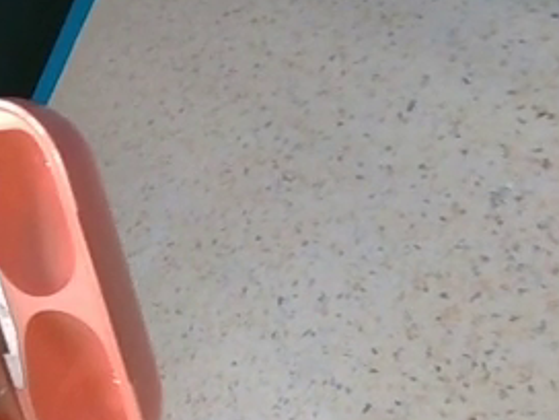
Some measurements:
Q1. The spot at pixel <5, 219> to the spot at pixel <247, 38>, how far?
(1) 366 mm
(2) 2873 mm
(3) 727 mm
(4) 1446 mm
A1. 1

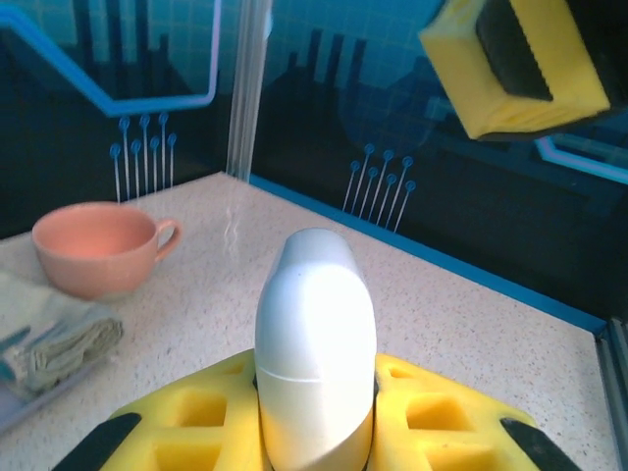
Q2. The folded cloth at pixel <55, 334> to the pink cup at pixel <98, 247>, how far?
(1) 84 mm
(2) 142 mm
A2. 2

